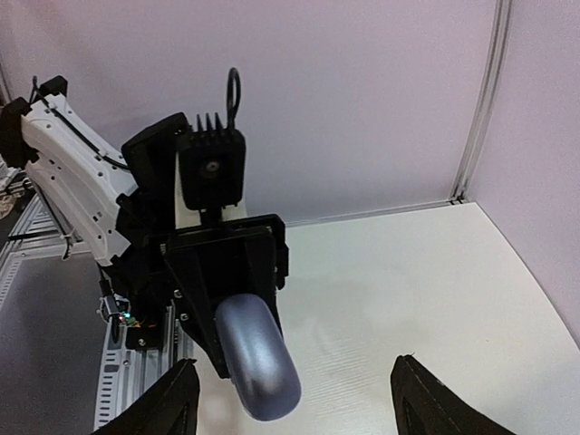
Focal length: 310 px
1. Estimate how far from the lens the spot at pixel (121, 245) is.
Approx. 39.8 cm.
2. Depth to the spot at pixel (43, 337), please.
Approx. 44.2 cm.
3. Is the spot at pixel (490, 179) set back farther from the camera than the spot at pixel (189, 97)? (Y/N)
Y.
4. Which is the more faraway one, the spot at pixel (168, 174) or the spot at pixel (419, 50)?
The spot at pixel (419, 50).
